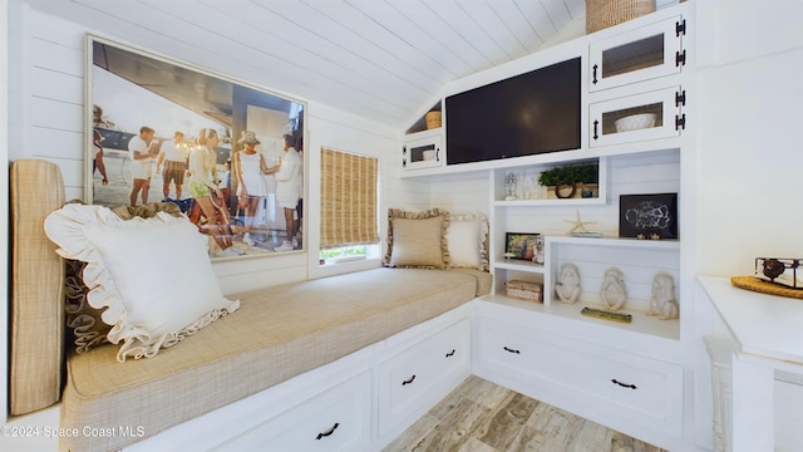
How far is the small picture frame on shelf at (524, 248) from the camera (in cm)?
247.5
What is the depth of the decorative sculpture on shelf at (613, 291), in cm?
203.1
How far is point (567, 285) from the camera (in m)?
2.189
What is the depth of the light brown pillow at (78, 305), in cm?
103.3
